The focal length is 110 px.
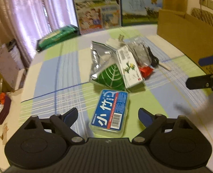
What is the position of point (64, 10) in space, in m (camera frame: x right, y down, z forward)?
(-0.532, -0.950, 1.003)

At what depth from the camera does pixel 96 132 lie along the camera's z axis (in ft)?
0.57

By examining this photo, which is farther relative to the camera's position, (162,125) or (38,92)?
(38,92)

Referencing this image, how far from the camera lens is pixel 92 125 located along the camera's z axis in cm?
15.9

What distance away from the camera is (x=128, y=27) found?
0.48 meters

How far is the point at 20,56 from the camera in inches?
39.73

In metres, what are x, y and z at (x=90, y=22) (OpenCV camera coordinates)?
(-0.075, -0.299, 0.434)

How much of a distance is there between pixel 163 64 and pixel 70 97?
27.3 cm

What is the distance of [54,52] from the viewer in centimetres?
38.9

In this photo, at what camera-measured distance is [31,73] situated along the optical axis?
313 millimetres

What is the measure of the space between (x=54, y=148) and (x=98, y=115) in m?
0.12

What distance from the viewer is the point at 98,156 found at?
0.05m

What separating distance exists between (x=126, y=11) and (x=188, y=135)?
22.13 inches

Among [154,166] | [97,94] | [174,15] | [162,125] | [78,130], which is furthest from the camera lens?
[174,15]

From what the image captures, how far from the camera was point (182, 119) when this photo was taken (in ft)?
0.24

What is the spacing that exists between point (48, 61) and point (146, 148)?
1.322 ft

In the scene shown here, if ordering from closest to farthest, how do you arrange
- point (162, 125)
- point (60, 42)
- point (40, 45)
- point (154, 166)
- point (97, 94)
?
point (154, 166), point (162, 125), point (97, 94), point (40, 45), point (60, 42)

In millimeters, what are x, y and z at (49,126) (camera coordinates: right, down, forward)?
(-53, 38, 84)

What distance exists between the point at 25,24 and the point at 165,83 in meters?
1.57

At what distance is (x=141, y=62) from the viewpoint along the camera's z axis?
24.6cm

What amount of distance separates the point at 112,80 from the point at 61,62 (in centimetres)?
20.9

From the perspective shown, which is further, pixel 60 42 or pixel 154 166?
pixel 60 42

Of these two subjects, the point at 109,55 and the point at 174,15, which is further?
the point at 174,15
